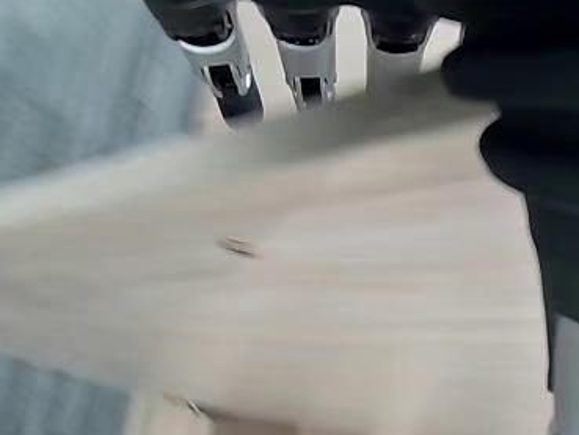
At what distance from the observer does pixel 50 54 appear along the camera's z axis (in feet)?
2.49

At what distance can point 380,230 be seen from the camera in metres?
0.13

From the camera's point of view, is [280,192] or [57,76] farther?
[57,76]

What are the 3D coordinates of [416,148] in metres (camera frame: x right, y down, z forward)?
(0.025, -0.014, 0.098)

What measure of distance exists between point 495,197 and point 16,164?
2.350 ft

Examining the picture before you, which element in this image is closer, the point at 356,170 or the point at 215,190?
the point at 356,170

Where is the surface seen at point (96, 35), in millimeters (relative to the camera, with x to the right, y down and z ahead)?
(-278, -262, 816)

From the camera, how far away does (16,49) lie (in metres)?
0.73

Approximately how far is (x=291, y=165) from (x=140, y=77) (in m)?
0.81

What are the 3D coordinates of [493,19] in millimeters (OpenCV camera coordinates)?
(23, -22, 56)

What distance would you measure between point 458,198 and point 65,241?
0.512 ft

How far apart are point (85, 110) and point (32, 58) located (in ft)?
0.28

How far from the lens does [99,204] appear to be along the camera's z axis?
16.9 cm

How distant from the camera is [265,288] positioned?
0.19m

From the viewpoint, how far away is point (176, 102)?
90.5 centimetres

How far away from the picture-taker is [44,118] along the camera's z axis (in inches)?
29.08

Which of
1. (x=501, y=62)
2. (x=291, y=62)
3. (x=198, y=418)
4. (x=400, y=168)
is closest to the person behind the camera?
(x=501, y=62)

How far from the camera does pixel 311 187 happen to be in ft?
0.39

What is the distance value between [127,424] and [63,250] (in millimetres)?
584

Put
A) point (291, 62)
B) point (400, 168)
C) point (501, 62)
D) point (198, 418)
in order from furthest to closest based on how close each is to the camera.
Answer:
point (198, 418), point (291, 62), point (400, 168), point (501, 62)

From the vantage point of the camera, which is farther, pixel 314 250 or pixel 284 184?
pixel 314 250

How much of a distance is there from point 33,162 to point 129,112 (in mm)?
175

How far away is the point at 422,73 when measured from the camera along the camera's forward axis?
0.335 ft
